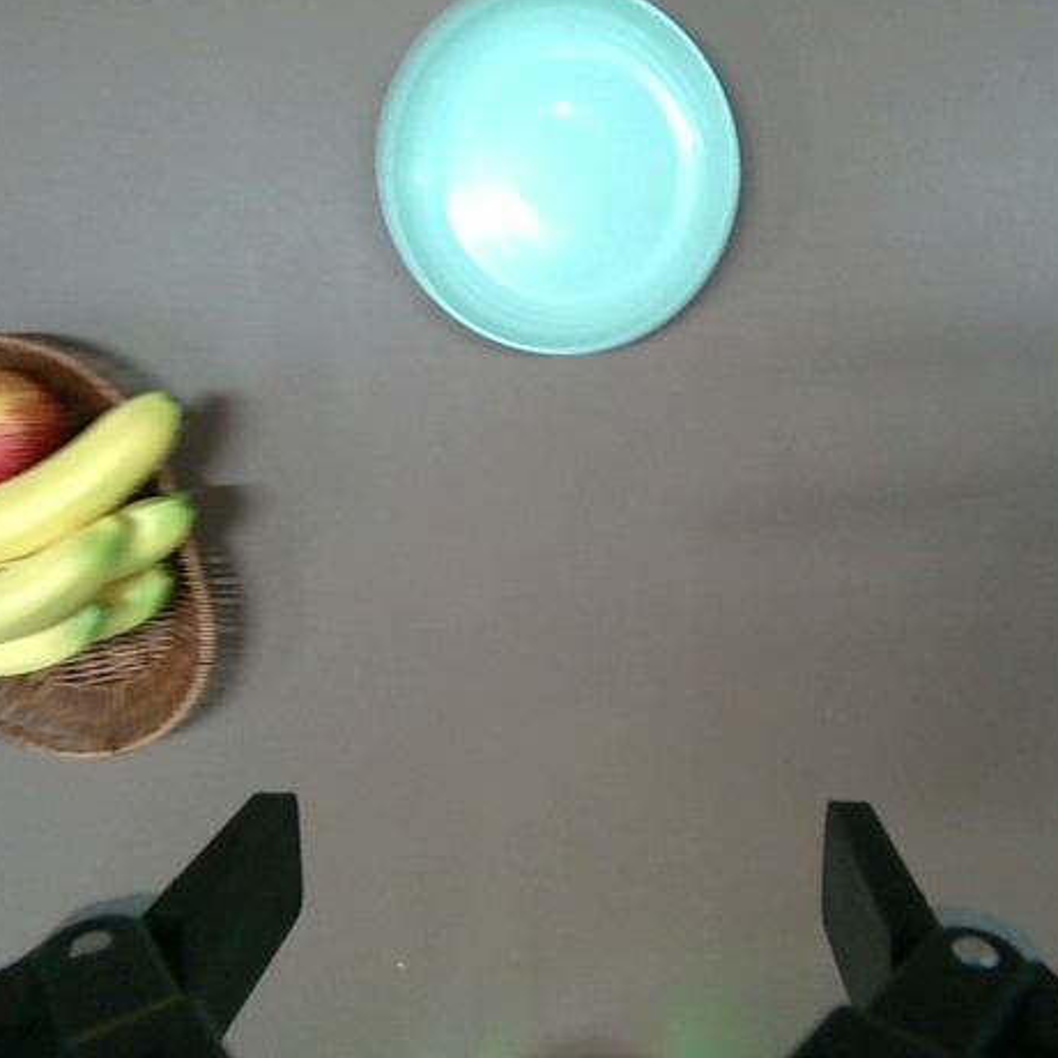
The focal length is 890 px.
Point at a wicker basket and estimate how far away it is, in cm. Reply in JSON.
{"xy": [129, 688], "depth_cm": 59.9}
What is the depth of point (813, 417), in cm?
55.0
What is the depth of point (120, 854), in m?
0.649
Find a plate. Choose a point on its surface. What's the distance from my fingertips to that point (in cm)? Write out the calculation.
Where the fingertips would meet: at (563, 852), depth: about 16.4 cm
Plate: at (557, 143), depth: about 50.8 cm
Ahead = object depth - fingertip depth = 50.8 - 16.4 = 34.4 cm
Right of the fingertips: about -2.5 cm
Down from the fingertips: about -27.5 cm
Straight-line distance = sqrt(ahead^2 + right^2 + down^2) = sqrt(34.4^2 + (-2.5)^2 + (-27.5)^2) = 44.1 cm
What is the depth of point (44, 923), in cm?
66.8
